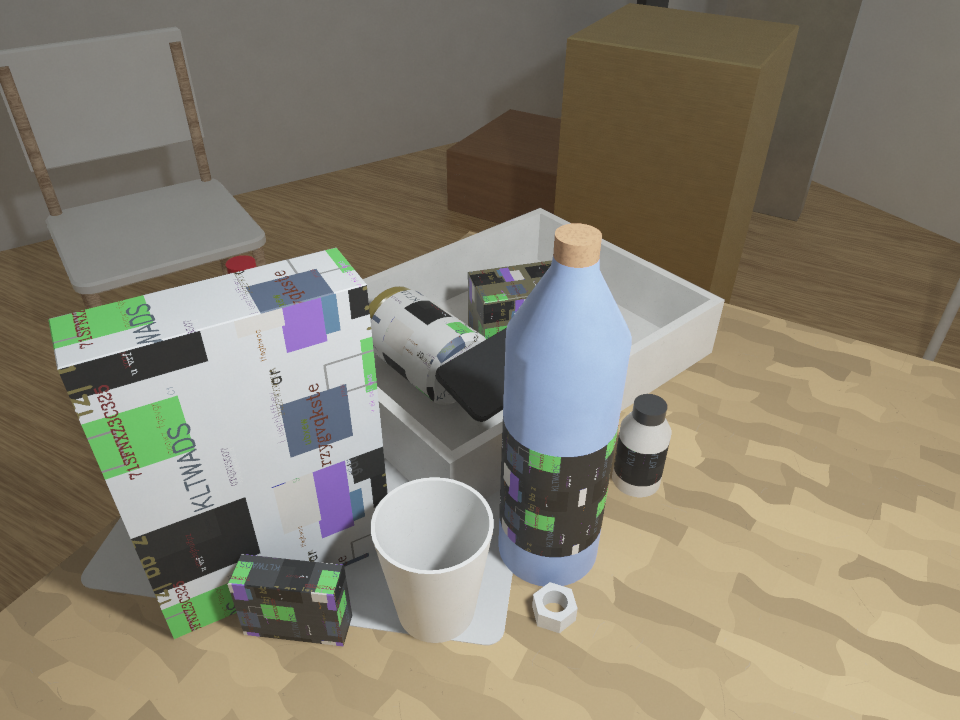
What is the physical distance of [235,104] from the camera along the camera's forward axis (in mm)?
2835

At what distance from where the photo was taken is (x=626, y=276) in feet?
3.081

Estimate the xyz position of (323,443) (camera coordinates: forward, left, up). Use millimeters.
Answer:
(557, 116, -62)

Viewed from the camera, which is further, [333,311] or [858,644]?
[858,644]

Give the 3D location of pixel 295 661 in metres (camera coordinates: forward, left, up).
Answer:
(0.580, 0.143, -0.234)

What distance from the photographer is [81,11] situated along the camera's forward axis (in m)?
2.414

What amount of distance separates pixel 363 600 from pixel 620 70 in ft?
4.465

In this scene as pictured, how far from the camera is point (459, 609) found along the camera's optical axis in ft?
1.852

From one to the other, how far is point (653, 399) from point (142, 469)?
0.425 meters

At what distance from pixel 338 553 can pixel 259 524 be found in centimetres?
8.9

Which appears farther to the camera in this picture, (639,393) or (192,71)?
(192,71)

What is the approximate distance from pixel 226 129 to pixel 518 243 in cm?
223.4

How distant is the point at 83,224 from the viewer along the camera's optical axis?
1.843m

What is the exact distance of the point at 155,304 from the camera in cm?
47.6

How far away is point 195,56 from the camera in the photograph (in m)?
2.671

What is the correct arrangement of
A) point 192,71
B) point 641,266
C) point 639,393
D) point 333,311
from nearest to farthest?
1. point 333,311
2. point 639,393
3. point 641,266
4. point 192,71

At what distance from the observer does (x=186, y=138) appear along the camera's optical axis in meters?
1.967
